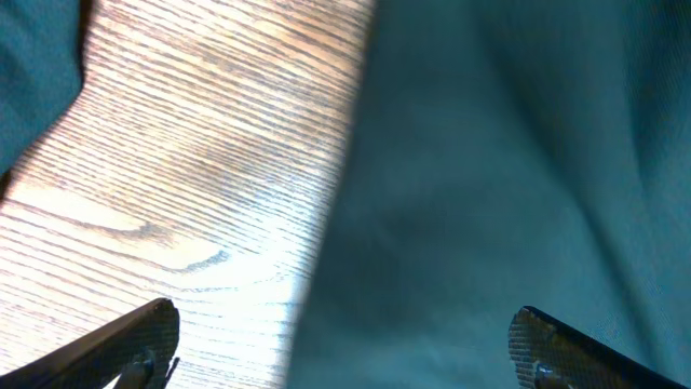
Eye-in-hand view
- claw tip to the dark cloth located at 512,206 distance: 9.8 cm
